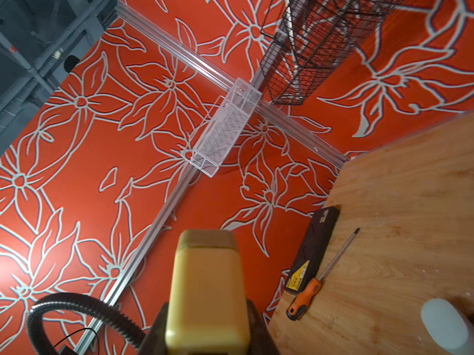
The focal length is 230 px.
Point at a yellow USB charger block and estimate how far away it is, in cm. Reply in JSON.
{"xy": [207, 334], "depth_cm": 6.5}
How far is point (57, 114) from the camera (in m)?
0.738
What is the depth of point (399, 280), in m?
0.388
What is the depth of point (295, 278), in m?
0.624
